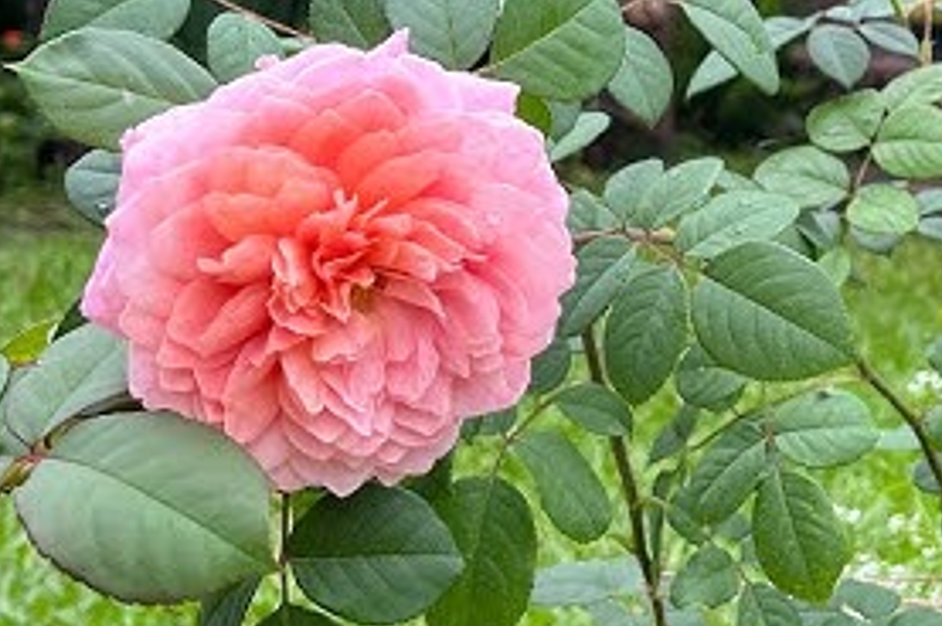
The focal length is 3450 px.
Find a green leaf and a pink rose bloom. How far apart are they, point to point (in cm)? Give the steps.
Green leaf: at (147, 508), depth ≈ 74.2 cm
Pink rose bloom: at (334, 260), depth ≈ 75.8 cm
Offset across the image ≈ 6.5 cm
Depth offset = 75.8 − 74.2 = 1.6 cm
Straight-line distance = √(offset across the image² + depth offset²) = √(6.5² + 1.6²) = 6.7 cm
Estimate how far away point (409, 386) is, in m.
0.766
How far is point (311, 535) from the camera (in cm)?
79.7
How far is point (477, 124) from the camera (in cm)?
77.6
